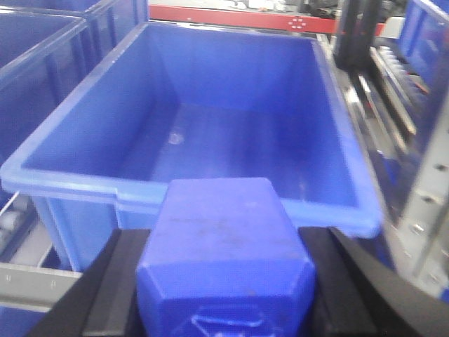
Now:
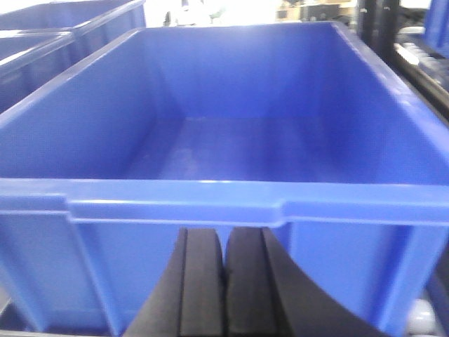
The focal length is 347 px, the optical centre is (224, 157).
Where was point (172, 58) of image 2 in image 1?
[174, 52]
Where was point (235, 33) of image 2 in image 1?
[230, 38]
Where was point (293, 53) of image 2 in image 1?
[277, 60]
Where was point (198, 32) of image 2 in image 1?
[199, 33]
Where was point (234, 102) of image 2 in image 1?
[224, 95]
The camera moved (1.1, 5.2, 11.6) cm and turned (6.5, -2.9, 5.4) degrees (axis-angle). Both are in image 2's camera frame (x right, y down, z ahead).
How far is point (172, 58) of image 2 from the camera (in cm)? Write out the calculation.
Same point in image 1: (174, 52)
Lens distortion: small
Corrected for the turn = (174, 52) rotated by (-6.5, 2.9, -5.4) degrees = (185, 98)
Parallax in y = 98 - 58 = 40 px
Pixels from centre = 98 - 157 = -59 px
Depth = (focal length · move down - pixels from centre · move ahead) / parallax = (347 · 5.2 - (-59) · 11.6) / 40 = (1804.4 - (-684.4)) / 40 = 2488.8 / 40 = 62.2 cm
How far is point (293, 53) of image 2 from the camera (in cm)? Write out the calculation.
Same point in image 1: (277, 60)
Lens distortion: small
Corrected for the turn = (277, 60) rotated by (-6.5, 2.9, -5.4) degrees = (286, 95)
Parallax in y = 95 - 53 = 42 px
Pixels from centre = 95 - 157 = -62 px
Depth = (focal length · move down - pixels from centre · move ahead) / parallax = (347 · 5.2 - (-62) · 11.6) / 42 = (1804.4 - (-719.2)) / 42 = 2523.6 / 42 = 60.1 cm
